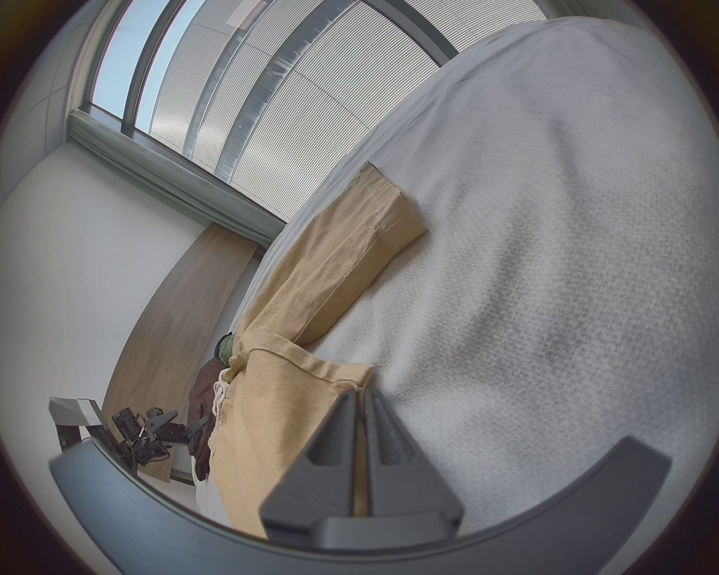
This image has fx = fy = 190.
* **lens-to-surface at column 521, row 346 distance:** 1.8 in
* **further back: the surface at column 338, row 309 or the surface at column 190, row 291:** the surface at column 190, row 291
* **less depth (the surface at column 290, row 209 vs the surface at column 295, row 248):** the surface at column 295, row 248
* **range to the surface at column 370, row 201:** 7.5 in
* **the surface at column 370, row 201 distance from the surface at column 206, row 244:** 53.1 in
